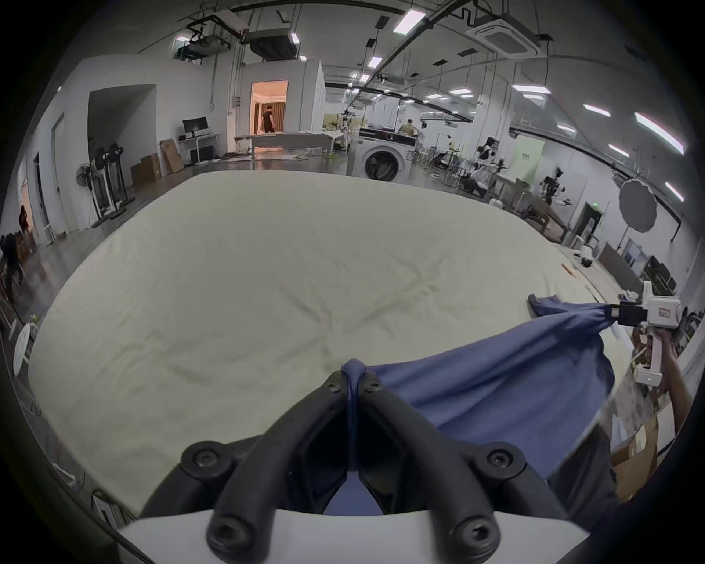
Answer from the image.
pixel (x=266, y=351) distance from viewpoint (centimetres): 23
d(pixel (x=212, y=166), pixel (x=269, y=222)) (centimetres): 502
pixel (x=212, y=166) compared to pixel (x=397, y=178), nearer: pixel (x=397, y=178)
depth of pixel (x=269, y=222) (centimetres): 46
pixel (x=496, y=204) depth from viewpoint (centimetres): 367
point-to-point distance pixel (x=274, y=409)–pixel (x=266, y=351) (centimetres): 7
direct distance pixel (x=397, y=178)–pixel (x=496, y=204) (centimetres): 324
